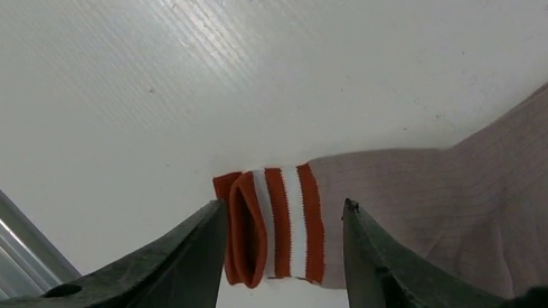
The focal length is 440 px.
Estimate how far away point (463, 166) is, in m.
0.225
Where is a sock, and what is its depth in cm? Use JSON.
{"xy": [502, 207], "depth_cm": 22.2}
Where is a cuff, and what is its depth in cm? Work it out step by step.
Pixel: (275, 238)
Endpoints: (264, 170), (277, 276)
Size in pixels = √((277 − 264)² + (276 − 170)²) = 107 px
Physical size ≈ 6.5 cm
Distance from the camera = focal length × physical size / size in pixels = 440 × 6.5 / 107 = 26.7 cm
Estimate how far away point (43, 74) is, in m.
0.271
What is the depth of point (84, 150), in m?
0.278
